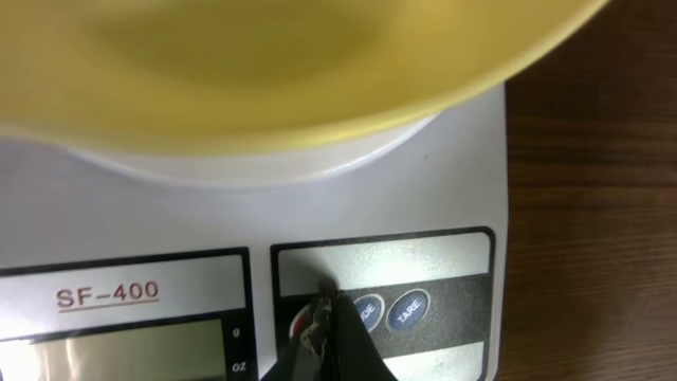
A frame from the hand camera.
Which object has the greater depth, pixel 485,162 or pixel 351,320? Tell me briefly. Pixel 485,162 lies farther out.
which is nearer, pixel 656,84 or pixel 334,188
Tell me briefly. Pixel 334,188, it seems.
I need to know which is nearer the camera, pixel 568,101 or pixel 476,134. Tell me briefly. Pixel 476,134 is in front.
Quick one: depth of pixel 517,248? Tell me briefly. It's 5.3 inches away.
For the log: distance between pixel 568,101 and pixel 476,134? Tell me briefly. I get 2.5 inches.
